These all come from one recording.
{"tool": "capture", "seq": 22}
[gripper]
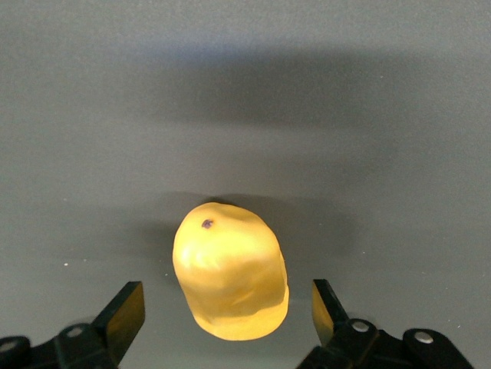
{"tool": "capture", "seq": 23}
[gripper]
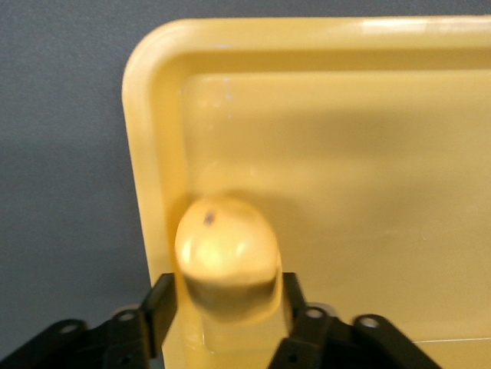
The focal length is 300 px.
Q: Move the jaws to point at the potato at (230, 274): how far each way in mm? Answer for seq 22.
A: It needs 2 millimeters to the right and 24 millimeters up.
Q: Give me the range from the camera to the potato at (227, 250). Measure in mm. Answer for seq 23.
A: The potato at (227, 250) sits about 139 millimeters away.
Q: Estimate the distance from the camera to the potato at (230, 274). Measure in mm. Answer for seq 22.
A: It's roughly 140 millimeters from the lens.
